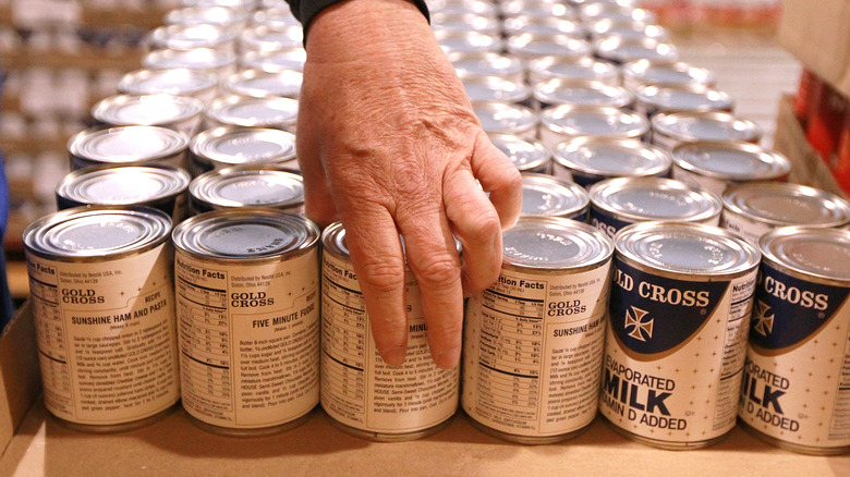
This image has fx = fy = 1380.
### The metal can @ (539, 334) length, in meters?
It comes to about 0.113 m.

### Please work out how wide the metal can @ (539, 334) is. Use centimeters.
It's about 6.9 cm across.

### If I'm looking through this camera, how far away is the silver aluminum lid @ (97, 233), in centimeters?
69.4 cm, roughly.

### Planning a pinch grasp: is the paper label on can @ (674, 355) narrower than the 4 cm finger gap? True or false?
false

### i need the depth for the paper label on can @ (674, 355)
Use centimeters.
About 67.3 cm.

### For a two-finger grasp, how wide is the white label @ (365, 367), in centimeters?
Approximately 6.2 cm.

